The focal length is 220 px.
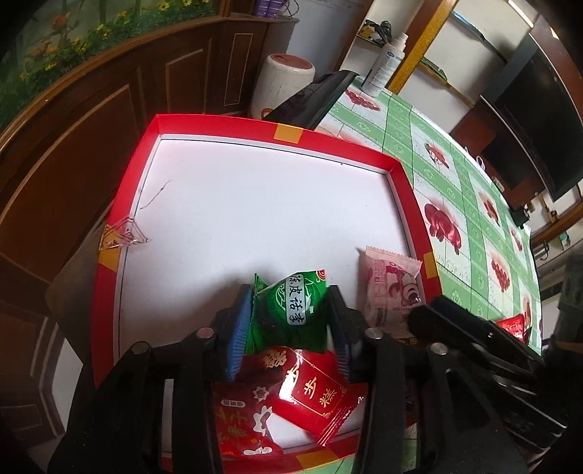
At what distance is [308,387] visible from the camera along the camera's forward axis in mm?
113

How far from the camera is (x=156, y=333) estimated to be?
113mm

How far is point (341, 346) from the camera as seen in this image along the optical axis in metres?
0.077

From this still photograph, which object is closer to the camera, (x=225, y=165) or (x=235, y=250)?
(x=235, y=250)

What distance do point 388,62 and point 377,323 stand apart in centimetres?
46.2

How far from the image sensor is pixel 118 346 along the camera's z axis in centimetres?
9.9

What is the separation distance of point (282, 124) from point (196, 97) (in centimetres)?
105.6

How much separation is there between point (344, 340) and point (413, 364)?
2.8 cm

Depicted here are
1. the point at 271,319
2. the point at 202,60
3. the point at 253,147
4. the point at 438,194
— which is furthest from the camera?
the point at 202,60

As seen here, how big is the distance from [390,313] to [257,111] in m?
1.248

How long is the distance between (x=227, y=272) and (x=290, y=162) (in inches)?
4.70

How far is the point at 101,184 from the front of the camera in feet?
1.976

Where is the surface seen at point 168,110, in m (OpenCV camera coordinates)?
(-0.530, -0.562, 0.767)

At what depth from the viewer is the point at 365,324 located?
84 mm

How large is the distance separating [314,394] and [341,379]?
0.022m

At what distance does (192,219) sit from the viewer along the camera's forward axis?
15.2 cm

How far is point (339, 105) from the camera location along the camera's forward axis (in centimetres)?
31.4

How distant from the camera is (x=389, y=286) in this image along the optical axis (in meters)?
0.152

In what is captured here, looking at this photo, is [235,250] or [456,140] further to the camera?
[456,140]

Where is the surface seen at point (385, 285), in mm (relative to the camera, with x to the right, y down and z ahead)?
(72, 35, 154)

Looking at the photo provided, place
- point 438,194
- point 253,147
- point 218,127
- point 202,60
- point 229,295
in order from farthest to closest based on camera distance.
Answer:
point 202,60
point 438,194
point 253,147
point 218,127
point 229,295

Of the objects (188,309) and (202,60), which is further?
(202,60)

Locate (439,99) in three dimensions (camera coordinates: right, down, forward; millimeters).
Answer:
(983, -903, 1003)
